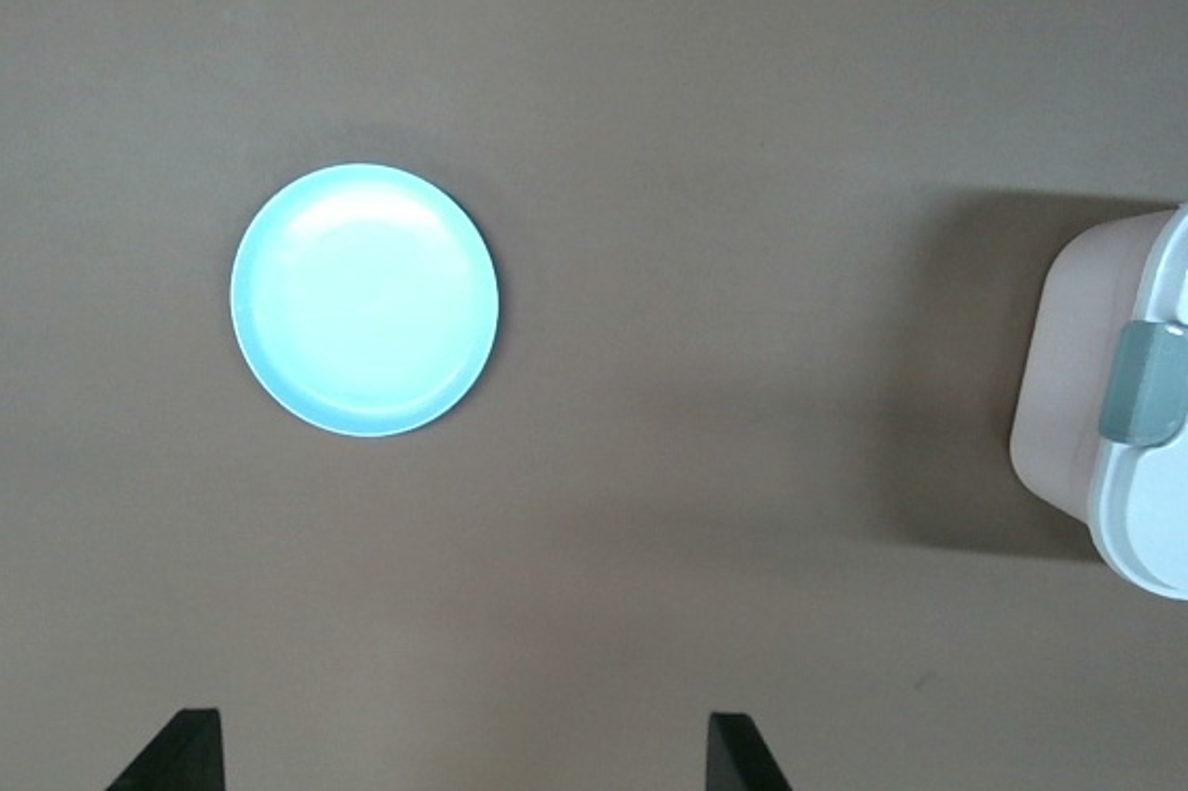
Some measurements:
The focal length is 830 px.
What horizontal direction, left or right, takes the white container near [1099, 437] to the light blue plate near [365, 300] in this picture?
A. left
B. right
A
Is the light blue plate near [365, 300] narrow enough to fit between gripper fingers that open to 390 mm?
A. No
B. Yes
B
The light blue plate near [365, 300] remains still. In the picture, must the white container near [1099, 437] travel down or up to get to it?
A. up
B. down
A
